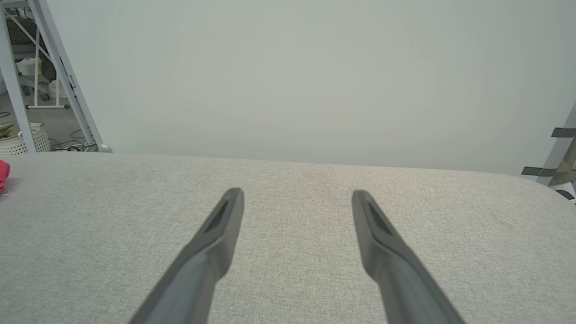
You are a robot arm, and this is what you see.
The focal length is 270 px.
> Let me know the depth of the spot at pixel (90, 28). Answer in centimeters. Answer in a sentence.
The spot at pixel (90, 28) appears at a camera distance of 66.1 cm.
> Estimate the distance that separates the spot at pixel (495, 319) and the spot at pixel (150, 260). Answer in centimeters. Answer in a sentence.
The Euclidean distance from the spot at pixel (495, 319) to the spot at pixel (150, 260) measures 32.6 cm.
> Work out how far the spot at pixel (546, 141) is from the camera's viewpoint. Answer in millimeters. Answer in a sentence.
In camera coordinates, the spot at pixel (546, 141) has a depth of 543 mm.
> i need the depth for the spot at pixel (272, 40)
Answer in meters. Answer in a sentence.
The z-distance from the camera to the spot at pixel (272, 40) is 0.575 m.
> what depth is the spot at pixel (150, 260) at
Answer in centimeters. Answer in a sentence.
Along the camera's viewing axis, the spot at pixel (150, 260) is 28.0 cm out.
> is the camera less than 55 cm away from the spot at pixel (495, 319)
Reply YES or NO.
YES
